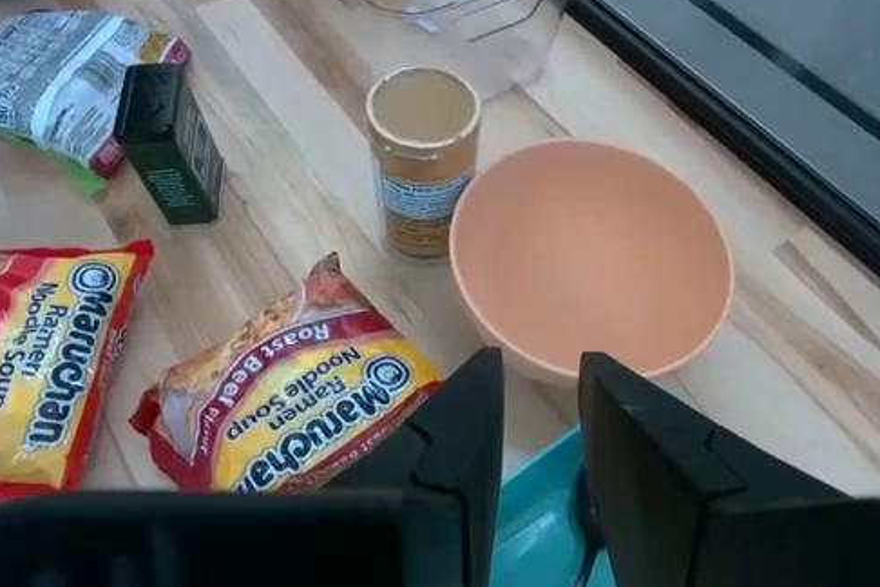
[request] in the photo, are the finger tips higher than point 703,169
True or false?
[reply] False.
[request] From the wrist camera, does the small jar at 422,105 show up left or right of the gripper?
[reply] The answer is left.
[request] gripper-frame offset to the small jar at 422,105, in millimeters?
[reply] You'd move 46mm to the left, 30mm up and 221mm forward.
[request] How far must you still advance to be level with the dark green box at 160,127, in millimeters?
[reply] Roughly 224mm ahead of the tips.
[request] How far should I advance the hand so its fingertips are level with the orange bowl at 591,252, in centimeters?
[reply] About 25.6cm along the axis.
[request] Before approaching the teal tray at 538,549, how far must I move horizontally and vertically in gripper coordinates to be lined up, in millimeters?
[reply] Go 14mm to the right and 174mm down.
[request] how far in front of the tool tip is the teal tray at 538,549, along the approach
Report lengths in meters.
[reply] 0.128m more.
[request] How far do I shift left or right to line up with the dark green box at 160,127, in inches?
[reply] 7.4in to the left.
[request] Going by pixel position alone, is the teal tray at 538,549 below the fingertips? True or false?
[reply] True.
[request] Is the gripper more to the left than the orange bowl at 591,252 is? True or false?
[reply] True.
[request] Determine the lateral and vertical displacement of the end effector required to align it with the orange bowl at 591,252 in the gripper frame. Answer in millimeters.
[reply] It's 53mm to the right and 62mm down.
